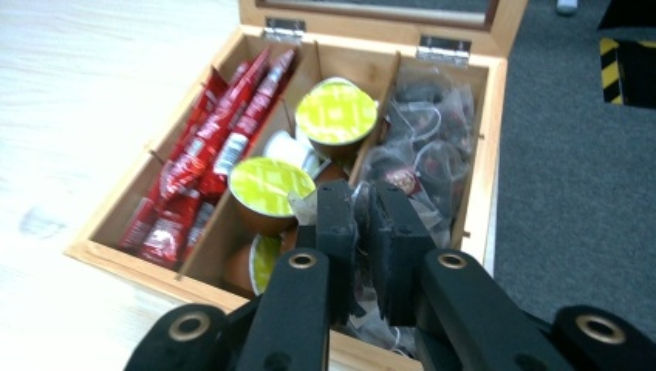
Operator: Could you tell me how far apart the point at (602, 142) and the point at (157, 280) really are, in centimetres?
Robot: 126.6
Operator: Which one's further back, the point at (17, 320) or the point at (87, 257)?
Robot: point at (17, 320)
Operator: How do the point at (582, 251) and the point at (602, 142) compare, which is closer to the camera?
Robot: point at (582, 251)
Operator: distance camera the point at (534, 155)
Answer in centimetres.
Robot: 101.7
